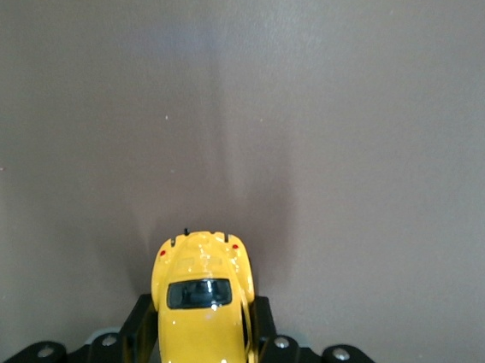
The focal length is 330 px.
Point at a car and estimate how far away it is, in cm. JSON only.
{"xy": [205, 318], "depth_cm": 13.2}
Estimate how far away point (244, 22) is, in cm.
15.2
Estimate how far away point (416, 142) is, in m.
0.157
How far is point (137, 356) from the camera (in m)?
0.124
